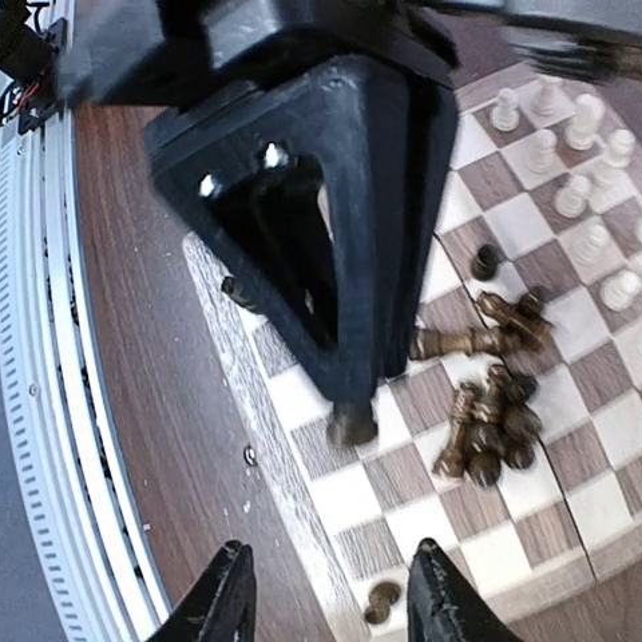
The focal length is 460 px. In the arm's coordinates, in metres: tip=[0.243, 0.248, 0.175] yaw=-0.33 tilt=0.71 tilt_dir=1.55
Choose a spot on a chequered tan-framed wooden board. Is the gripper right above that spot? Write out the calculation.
Chequered tan-framed wooden board: pixel (611, 488)
Going straight down, the gripper lands at: (397, 488)
Gap right in the image ~ 0.112 m
Gap up in the image ~ -0.009 m
Image right, in the arm's axes = (cos(yaw), sin(yaw)) = (cos(-0.33), sin(-0.33)) = (0.946, -0.324)
Image up, in the arm's axes = (-sin(yaw), cos(yaw)) = (0.324, 0.946)
Move = gap right * image right + gap up * image up = 0.112 * (0.946, -0.324) + (-0.009) * (0.324, 0.946) = (0.103, -0.045) m
Goal = tip + move = (0.243, 0.248) + (0.103, -0.045) = (0.346, 0.203) m
Distance to move = sqrt(0.103**2 + (-0.045)**2) = 0.112 m
Lined up (within 0.02 m)? 0.112 >= 0.02, so no
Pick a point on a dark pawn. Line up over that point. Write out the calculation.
Dark pawn: pixel (486, 261)
Going straight down, the gripper lands at: (397, 488)
Gap right in the image ~ 0.051 m
Gap up in the image ~ 0.106 m
Image right, in the arm's axes = (cos(yaw), sin(yaw)) = (cos(-0.33), sin(-0.33)) = (0.946, -0.324)
Image up, in the arm's axes = (-sin(yaw), cos(yaw)) = (0.324, 0.946)
Move = gap right * image right + gap up * image up = 0.051 * (0.946, -0.324) + 0.106 * (0.324, 0.946) = (0.083, 0.084) m
Goal = tip + move = (0.243, 0.248) + (0.083, 0.084) = (0.326, 0.332) m
Distance to move = sqrt(0.083**2 + 0.084**2) = 0.118 m
Lined up before moving (within 0.02 m)? 0.118 >= 0.02, so no
